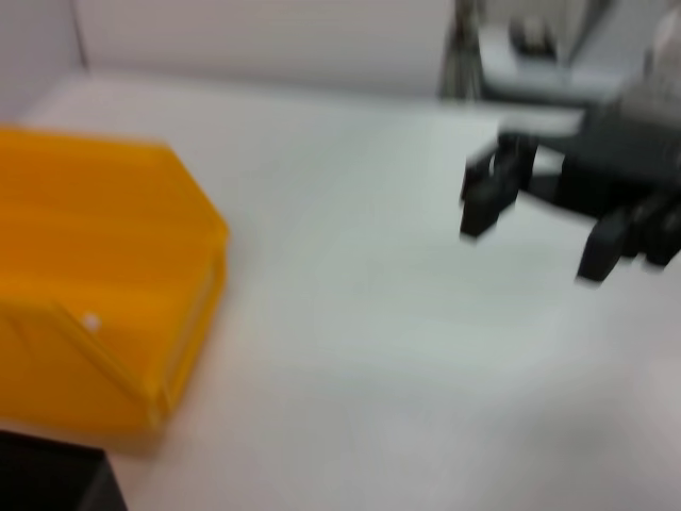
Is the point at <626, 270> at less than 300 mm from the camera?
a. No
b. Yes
a
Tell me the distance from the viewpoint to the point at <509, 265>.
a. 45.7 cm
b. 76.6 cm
a
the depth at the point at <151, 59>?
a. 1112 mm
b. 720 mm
b
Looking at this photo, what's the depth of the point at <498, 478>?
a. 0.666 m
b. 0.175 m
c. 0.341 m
c
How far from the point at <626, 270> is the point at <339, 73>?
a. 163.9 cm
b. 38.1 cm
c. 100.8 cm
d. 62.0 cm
b
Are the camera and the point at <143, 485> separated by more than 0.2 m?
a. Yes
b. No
a
